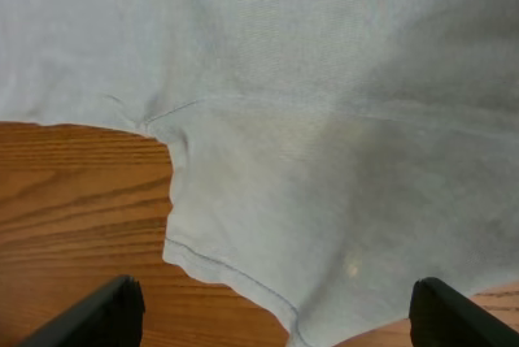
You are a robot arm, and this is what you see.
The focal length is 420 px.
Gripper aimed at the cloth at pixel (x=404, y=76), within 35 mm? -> nope
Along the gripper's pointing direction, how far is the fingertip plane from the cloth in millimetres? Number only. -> 83
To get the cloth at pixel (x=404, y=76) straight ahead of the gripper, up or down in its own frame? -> up
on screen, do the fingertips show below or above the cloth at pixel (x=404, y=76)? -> below
